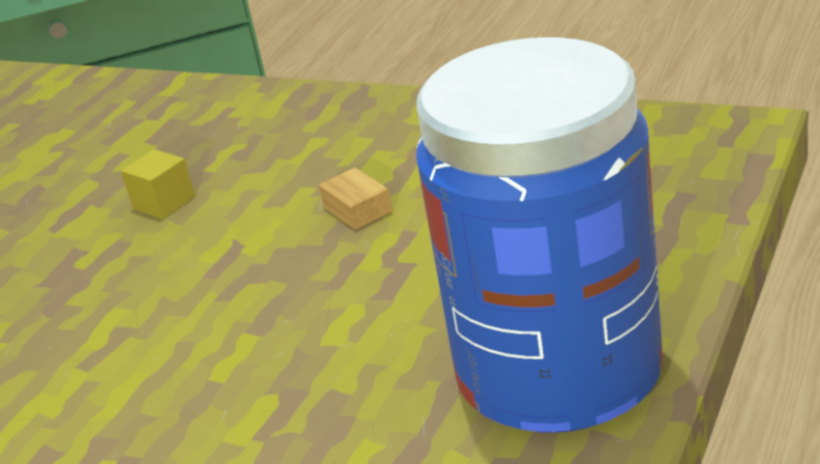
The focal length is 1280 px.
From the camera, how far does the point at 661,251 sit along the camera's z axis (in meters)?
0.52

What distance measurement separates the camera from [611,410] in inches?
16.95

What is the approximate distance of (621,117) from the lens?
1.263ft

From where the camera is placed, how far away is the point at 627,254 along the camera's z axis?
1.325ft

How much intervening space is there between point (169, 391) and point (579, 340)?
17.0 cm

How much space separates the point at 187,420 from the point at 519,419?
0.13 meters

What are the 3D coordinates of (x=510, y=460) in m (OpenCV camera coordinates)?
(0.034, 0.077, 0.432)

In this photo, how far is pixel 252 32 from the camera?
1.96m

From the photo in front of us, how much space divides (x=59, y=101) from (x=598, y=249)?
1.428ft

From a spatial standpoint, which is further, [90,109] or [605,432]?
[90,109]

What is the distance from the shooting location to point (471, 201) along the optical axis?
0.39 metres

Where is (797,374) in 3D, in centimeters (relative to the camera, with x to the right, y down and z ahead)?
(53.0, 19.5, 175.2)

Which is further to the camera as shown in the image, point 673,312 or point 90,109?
point 90,109

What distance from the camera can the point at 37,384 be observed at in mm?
511

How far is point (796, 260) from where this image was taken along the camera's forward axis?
6.453 ft

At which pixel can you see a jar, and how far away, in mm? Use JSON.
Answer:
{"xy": [542, 231], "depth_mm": 388}

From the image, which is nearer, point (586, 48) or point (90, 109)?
point (586, 48)

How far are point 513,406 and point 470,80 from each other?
0.11m
